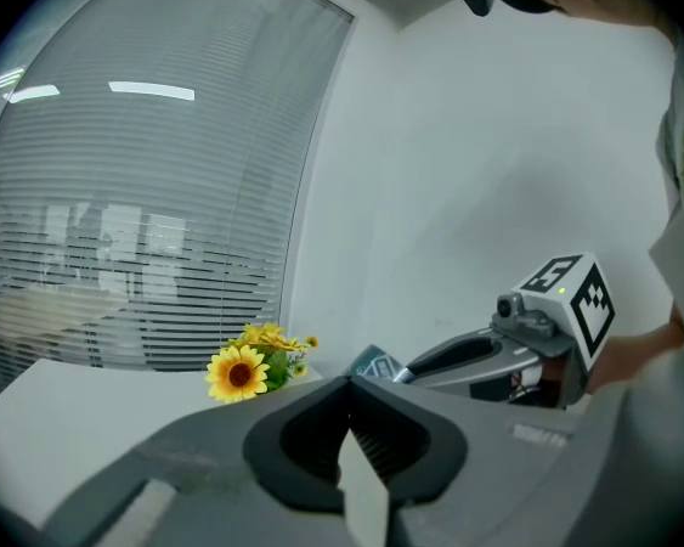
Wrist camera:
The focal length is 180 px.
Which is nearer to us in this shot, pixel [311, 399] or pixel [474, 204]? Pixel [311, 399].
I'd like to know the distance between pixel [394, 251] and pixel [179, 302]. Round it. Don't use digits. Sixty-one centimetres.
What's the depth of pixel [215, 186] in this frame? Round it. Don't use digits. Thirty-seven centimetres.
